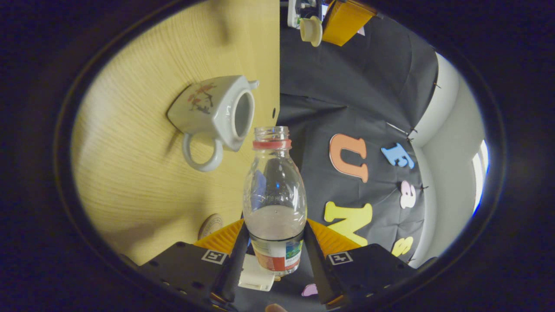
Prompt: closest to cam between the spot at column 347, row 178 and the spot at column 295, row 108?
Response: spot at column 347, row 178

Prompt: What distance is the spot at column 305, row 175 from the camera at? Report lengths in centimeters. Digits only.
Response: 72.0

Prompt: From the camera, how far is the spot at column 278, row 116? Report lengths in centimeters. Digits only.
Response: 94.0

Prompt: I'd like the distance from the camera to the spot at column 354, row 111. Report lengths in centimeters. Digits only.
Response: 107.9

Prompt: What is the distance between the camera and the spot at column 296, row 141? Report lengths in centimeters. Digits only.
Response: 83.7

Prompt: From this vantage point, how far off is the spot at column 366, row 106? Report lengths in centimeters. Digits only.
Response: 100.6

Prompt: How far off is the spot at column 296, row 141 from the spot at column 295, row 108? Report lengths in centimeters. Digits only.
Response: 36.3

